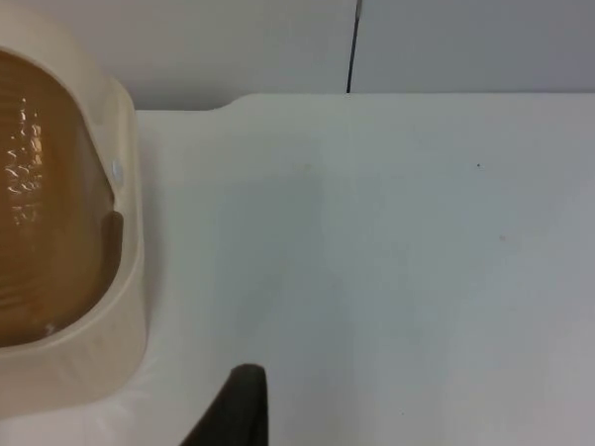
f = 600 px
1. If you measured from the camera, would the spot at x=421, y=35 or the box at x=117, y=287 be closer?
Pretty sure it's the box at x=117, y=287.
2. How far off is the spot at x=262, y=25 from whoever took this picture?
The camera is 62 cm from the spot at x=262, y=25.
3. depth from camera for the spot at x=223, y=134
Somewhere near 66 cm.
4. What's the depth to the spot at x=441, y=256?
Maybe 57 cm.
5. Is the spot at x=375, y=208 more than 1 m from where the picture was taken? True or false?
False
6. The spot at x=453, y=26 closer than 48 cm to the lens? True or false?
False
